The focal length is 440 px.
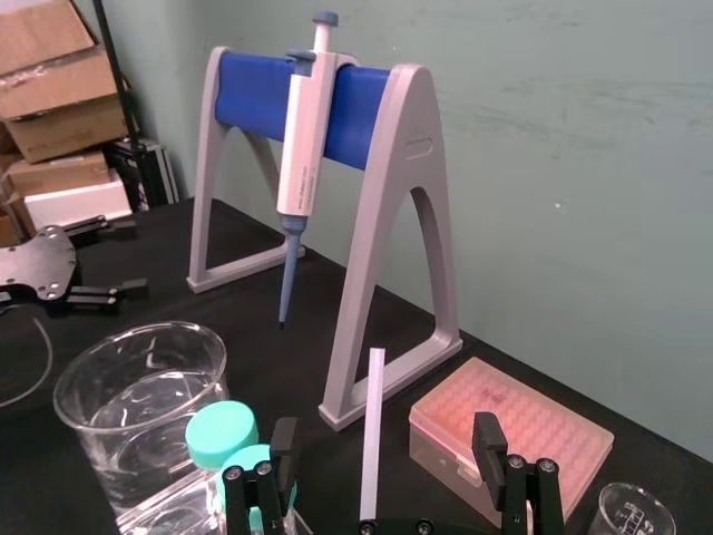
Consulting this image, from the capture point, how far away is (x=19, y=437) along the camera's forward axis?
1.192ft

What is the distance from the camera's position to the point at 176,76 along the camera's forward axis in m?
1.361

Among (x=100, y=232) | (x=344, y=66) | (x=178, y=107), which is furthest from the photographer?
(x=178, y=107)

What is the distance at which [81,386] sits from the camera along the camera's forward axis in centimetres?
26.1

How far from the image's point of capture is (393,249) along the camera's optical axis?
898 mm

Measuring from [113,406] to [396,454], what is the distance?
0.677 feet

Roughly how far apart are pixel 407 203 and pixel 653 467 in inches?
22.89

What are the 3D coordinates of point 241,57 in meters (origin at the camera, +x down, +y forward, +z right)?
(-0.214, 0.428, -0.118)

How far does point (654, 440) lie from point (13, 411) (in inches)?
21.56

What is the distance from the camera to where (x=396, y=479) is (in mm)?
327

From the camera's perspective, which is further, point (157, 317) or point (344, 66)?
point (157, 317)

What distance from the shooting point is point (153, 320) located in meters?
0.502

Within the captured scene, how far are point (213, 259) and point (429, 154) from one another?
41.9 cm

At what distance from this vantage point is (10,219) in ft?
4.989

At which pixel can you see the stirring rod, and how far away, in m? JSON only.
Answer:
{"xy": [371, 434], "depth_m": 0.191}

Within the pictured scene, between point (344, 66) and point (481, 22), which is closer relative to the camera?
point (344, 66)

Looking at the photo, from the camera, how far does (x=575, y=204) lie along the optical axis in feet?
2.006

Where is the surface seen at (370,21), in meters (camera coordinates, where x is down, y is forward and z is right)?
(-0.435, 0.750, 0.017)
